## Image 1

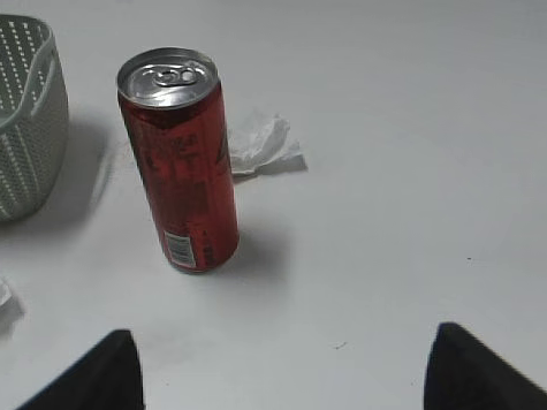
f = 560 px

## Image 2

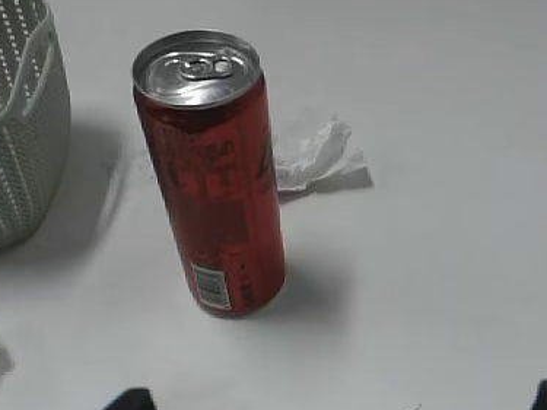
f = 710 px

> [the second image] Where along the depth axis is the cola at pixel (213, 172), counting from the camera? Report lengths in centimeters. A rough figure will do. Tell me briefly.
I'd say 31 centimeters.
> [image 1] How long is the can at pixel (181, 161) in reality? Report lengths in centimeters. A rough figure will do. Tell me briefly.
15 centimeters end to end.
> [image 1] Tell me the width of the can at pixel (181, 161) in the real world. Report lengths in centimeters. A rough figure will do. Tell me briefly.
I'd put it at 5 centimeters.
